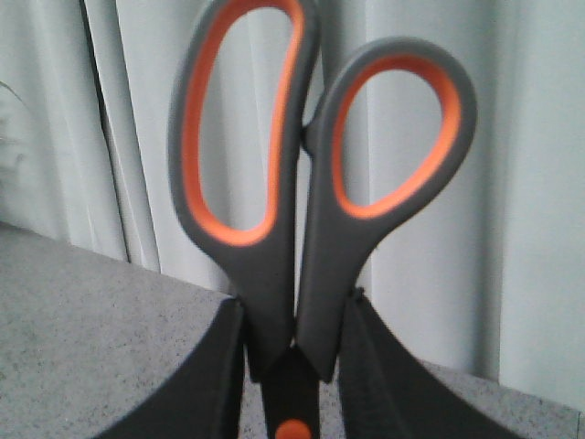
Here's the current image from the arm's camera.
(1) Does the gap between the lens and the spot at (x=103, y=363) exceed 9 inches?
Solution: Yes
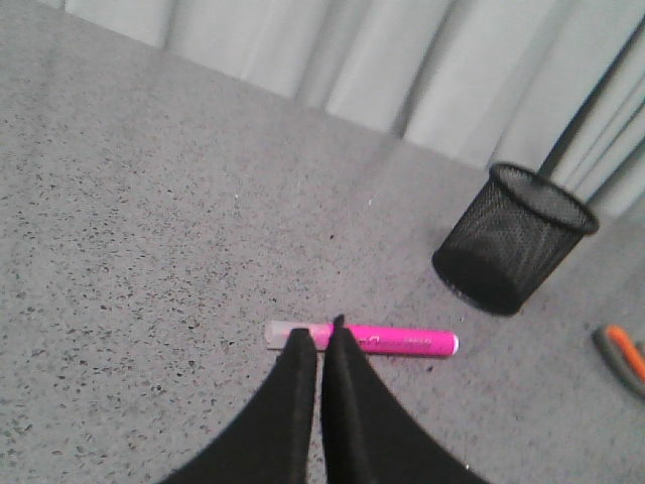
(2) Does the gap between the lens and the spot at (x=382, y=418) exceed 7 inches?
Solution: No
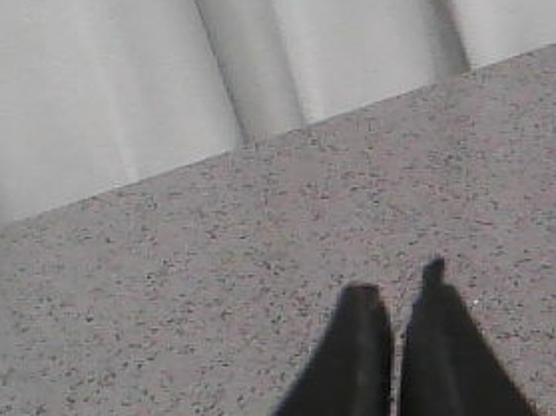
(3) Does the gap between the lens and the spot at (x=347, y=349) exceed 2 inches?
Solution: Yes
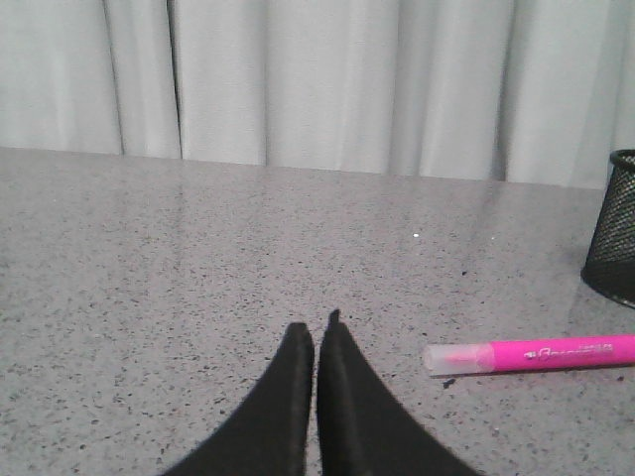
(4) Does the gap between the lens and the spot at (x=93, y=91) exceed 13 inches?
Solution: Yes
